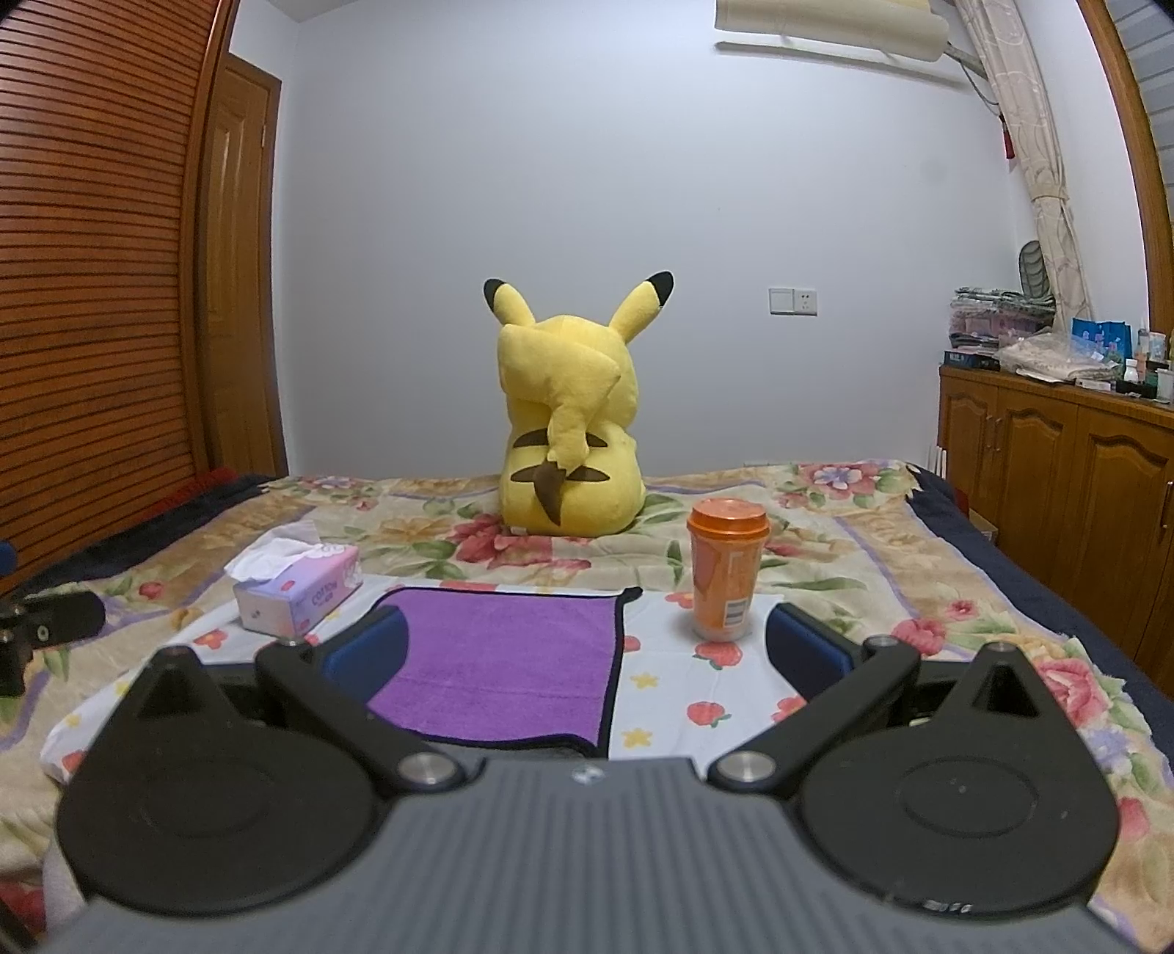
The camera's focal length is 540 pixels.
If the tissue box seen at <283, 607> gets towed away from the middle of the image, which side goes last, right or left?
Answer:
right
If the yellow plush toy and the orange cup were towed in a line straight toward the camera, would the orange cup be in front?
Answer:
yes
